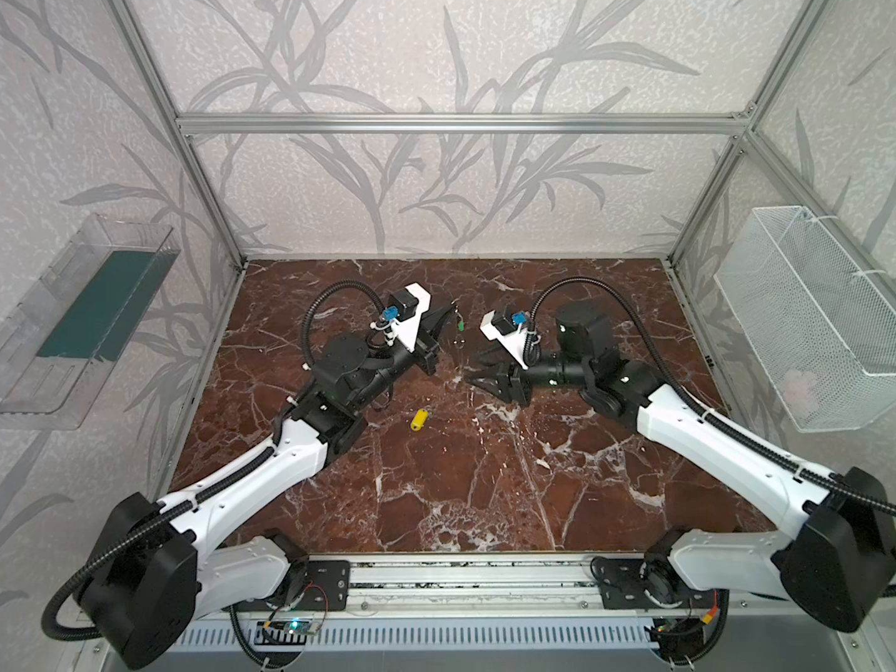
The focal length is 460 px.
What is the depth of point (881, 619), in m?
0.726
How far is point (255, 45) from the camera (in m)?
0.862
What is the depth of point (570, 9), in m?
0.824
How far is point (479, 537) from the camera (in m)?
0.806
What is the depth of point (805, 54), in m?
0.844
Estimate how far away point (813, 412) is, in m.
0.741
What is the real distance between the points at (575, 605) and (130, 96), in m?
1.182
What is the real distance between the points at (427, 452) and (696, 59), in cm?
92.4
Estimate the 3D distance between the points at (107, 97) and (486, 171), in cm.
74.4
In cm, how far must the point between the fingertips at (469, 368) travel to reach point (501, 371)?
8.7
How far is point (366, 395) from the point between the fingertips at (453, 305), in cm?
18.7
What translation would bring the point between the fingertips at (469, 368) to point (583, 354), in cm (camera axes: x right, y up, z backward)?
14.5, 3.8, 12.2
